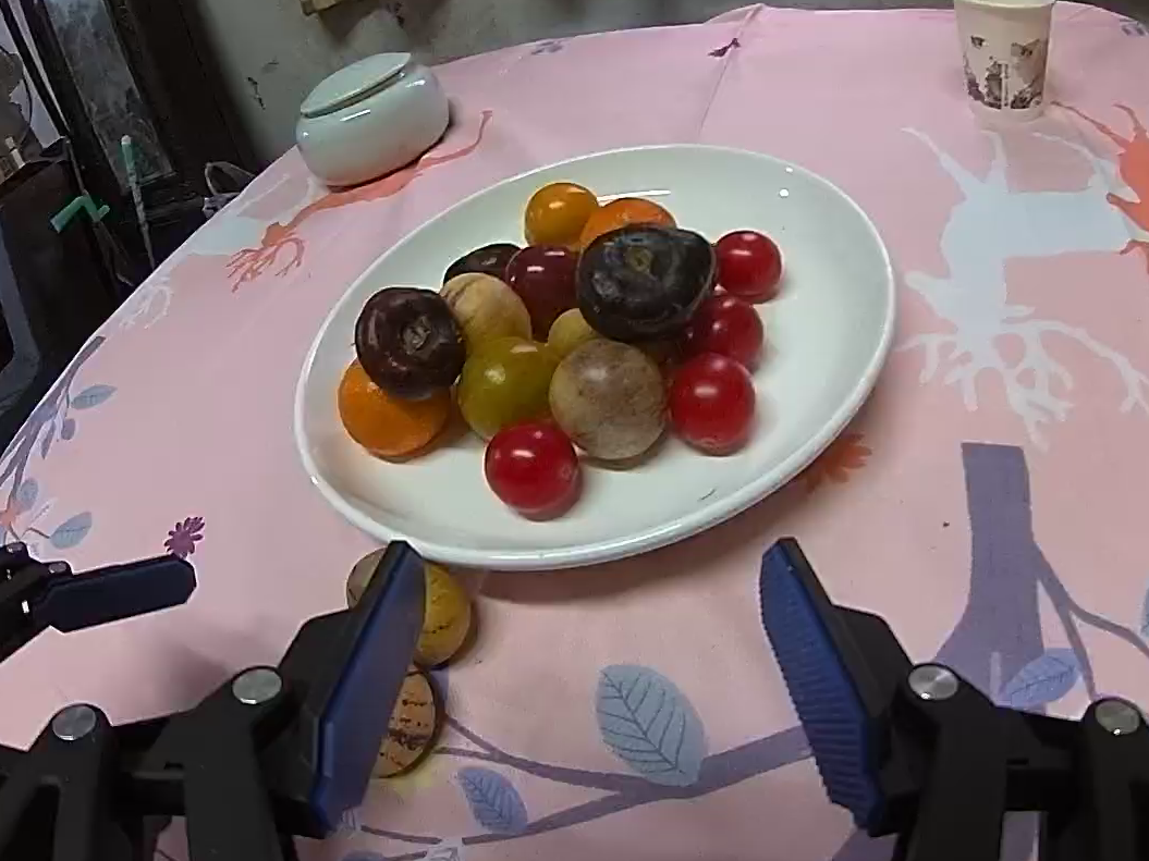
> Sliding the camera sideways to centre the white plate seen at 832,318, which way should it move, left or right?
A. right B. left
A. right
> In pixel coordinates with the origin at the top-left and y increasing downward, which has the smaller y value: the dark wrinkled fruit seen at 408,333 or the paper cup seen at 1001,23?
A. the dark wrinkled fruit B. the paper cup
B. the paper cup
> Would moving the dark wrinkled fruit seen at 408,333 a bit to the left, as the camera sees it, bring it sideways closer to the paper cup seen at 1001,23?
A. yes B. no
B. no
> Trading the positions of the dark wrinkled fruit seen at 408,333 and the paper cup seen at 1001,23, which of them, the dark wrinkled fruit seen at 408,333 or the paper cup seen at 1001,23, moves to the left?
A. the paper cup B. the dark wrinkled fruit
A. the paper cup
